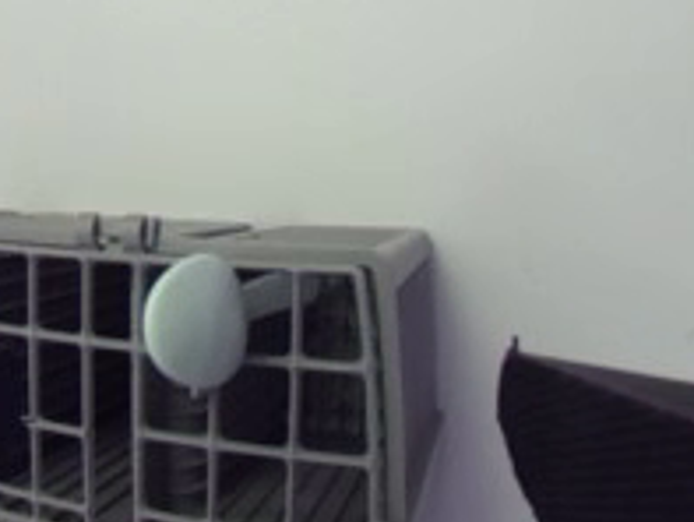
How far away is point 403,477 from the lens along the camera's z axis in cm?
15.7

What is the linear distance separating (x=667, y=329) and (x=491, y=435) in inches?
2.78

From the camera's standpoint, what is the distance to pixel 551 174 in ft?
0.85

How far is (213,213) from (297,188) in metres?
0.03

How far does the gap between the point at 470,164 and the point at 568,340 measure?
0.226ft

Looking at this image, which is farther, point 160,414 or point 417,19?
point 417,19

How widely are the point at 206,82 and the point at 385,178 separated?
0.244 ft

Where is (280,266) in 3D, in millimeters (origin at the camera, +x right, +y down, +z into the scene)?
(-13, 1, 153)

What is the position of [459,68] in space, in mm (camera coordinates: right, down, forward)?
(39, -64, 262)

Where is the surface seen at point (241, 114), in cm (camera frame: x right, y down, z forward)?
(-3.7, -5.2, 28.0)

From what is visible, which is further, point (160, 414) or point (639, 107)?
point (639, 107)

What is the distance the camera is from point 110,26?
286 millimetres

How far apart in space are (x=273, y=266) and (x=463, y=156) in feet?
0.42

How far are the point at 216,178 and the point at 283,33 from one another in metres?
0.06

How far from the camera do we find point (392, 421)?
0.16 meters

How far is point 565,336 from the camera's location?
26.5cm

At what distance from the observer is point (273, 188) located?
0.28m

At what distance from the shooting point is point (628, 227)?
0.26 meters

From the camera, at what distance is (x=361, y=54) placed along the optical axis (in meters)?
0.27

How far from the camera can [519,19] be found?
0.841 feet
